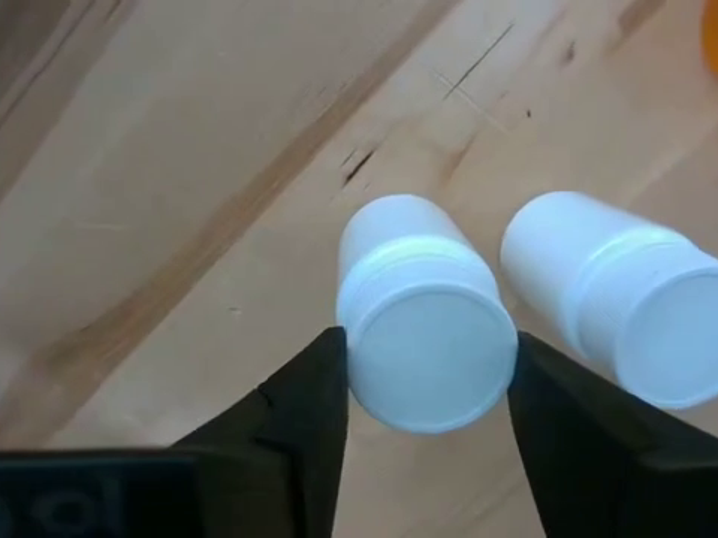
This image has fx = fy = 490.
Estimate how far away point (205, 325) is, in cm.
16.2
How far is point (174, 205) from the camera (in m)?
0.148
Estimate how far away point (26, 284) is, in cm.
15.0
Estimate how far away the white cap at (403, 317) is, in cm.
9.5
